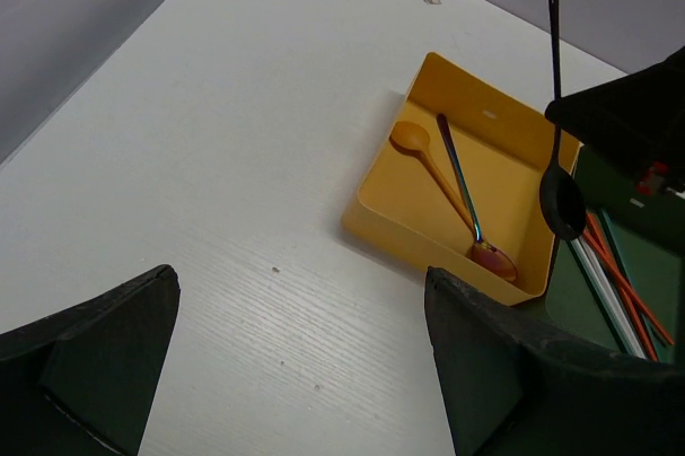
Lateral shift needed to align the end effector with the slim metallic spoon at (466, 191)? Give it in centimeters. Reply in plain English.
The lateral shift required before the jaws line up with the slim metallic spoon at (466, 191) is 16.3 centimeters right.
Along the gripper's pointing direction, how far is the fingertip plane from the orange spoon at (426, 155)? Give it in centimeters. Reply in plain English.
Along where the gripper points, the separation between its tips and the orange spoon at (426, 155) is 27.6 centimeters.
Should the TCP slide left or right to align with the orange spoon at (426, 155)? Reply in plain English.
Relative to my fingers, the orange spoon at (426, 155) is on my right.
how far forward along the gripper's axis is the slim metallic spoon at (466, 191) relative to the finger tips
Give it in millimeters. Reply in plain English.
The gripper's remaining advance to be level with the slim metallic spoon at (466, 191) is 244 millimeters.
